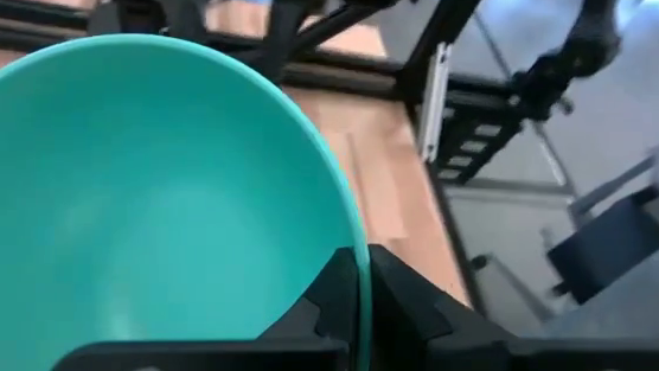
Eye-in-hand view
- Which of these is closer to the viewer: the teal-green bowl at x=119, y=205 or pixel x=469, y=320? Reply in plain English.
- Pixel x=469, y=320 is closer to the camera.
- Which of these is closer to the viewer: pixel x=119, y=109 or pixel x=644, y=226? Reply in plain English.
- Pixel x=119, y=109 is closer to the camera.
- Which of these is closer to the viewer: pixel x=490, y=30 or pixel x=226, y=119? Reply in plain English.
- Pixel x=226, y=119 is closer to the camera.
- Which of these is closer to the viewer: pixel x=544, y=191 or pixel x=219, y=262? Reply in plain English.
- Pixel x=219, y=262 is closer to the camera.
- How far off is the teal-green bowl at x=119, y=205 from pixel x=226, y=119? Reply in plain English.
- My estimate is 0.058 meters.
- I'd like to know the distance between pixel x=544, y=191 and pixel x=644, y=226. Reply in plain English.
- 0.887 meters or so.
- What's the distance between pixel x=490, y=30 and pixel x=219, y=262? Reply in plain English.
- 3.098 meters or so.
